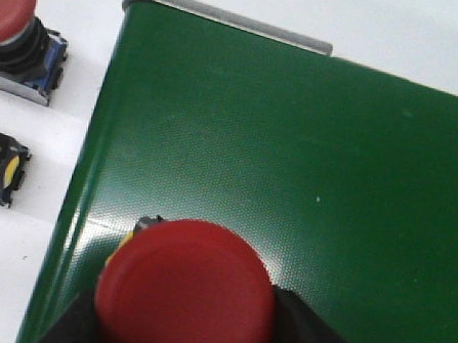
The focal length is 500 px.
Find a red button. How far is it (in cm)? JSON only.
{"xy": [185, 293], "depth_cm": 10.8}
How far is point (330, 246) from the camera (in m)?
0.183
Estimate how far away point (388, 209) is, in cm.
18.6
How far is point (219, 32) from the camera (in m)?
0.188
